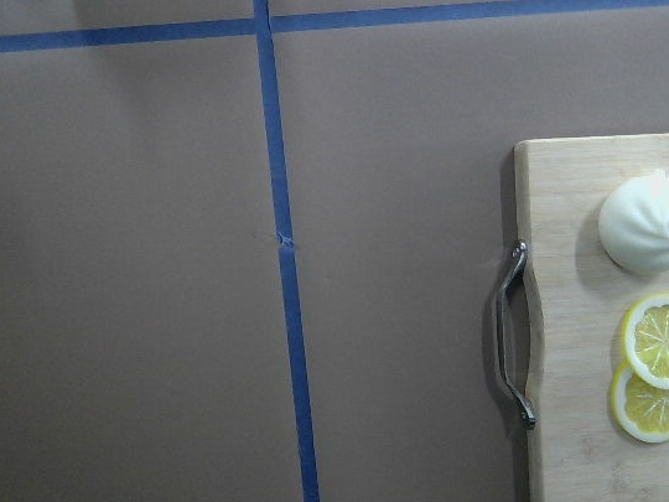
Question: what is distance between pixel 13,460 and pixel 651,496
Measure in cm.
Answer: That's roughly 39.7 centimetres.

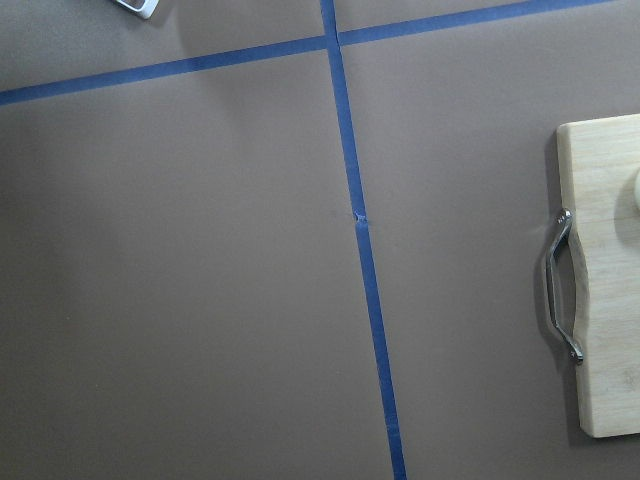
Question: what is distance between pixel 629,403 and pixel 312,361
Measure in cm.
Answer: That's roughly 23.8 centimetres.

